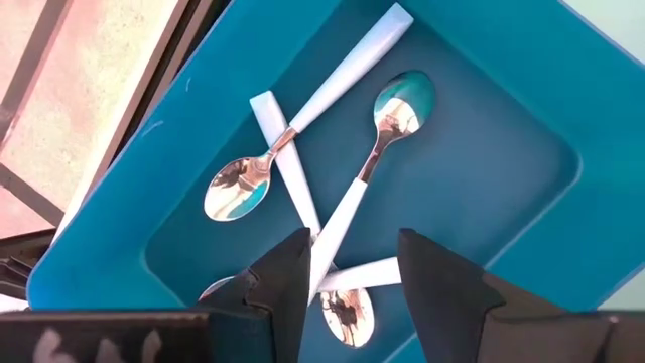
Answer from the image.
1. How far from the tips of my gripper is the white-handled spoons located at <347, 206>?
About 8 cm from the white-handled spoons located at <347, 206>.
